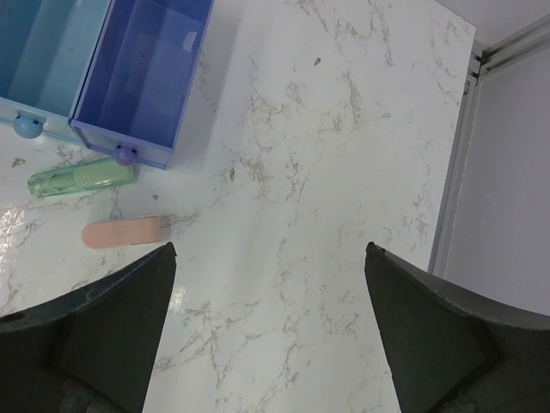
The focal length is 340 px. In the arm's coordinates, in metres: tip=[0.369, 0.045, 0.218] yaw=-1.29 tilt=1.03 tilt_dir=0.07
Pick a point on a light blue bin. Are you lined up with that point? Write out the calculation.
Light blue bin: at (48, 36)
Spot straight below the gripper: (205, 252)
Offset right in the image ≈ -0.147 m
Offset up in the image ≈ 0.197 m
Image right, in the arm's axes = (cos(yaw), sin(yaw)) = (cos(-1.29), sin(-1.29)) = (0.277, -0.961)
Image up, in the arm's axes = (-sin(yaw), cos(yaw)) = (0.961, 0.277)
Move = offset right * image right + offset up * image up = -0.147 * (0.277, -0.961) + 0.197 * (0.961, 0.277) = (0.149, 0.196) m
New position = tip + move = (0.369, 0.045) + (0.149, 0.196) = (0.518, 0.241) m
Distance to move = sqrt(0.149^2 + 0.196^2) = 0.246 m
Lined up (within 0.02 m)? 0.246 >= 0.02, so no
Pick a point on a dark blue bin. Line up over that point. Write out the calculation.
Dark blue bin: at (132, 102)
Spot straight below the gripper: (205, 252)
Offset right in the image ≈ -0.074 m
Offset up in the image ≈ 0.144 m
Image right, in the arm's axes = (cos(yaw), sin(yaw)) = (cos(-1.29), sin(-1.29)) = (0.277, -0.961)
Image up, in the arm's axes = (-sin(yaw), cos(yaw)) = (0.961, 0.277)
Move = offset right * image right + offset up * image up = -0.074 * (0.277, -0.961) + 0.144 * (0.961, 0.277) = (0.118, 0.111) m
New position = tip + move = (0.369, 0.045) + (0.118, 0.111) = (0.487, 0.156) m
Distance to move = sqrt(0.118^2 + 0.111^2) = 0.162 m
Already lined up (within 0.02 m)? 0.162 >= 0.02, so no
